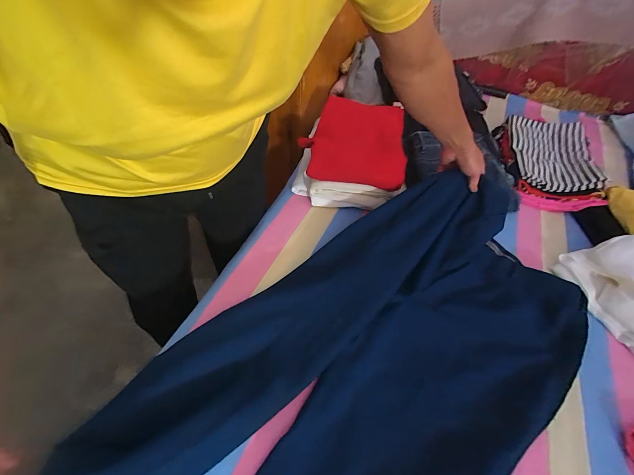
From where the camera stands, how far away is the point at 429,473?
38.4 centimetres

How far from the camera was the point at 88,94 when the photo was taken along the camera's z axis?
172 millimetres

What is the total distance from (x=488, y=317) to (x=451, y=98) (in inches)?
14.91

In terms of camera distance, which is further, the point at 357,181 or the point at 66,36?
the point at 357,181

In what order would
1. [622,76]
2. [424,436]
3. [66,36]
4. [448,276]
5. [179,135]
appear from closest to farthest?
[66,36], [179,135], [424,436], [448,276], [622,76]

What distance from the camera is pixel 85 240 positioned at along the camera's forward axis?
18.01 inches

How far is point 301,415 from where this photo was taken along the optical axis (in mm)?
400

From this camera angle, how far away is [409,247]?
1.688ft

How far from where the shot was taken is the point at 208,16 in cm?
16.3

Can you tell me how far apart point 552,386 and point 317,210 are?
0.502 meters

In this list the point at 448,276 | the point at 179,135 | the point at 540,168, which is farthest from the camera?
the point at 540,168

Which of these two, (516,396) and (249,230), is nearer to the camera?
(516,396)

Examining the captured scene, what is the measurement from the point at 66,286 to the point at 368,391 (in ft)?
3.711

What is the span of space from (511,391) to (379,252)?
0.957ft

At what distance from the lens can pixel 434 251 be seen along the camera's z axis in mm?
541

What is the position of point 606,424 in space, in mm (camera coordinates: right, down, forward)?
(436, 282, 428)

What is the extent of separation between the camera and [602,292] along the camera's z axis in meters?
0.533

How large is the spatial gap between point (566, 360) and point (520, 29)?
827 mm

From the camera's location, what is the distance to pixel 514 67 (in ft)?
2.832

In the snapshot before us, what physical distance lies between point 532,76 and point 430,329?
0.892m

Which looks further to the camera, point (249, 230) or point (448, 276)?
point (249, 230)

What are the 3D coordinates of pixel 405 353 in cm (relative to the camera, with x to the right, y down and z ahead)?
(14.6, 19.2, 47.0)

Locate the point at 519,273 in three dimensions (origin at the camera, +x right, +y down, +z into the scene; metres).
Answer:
(0.397, 0.071, 0.558)
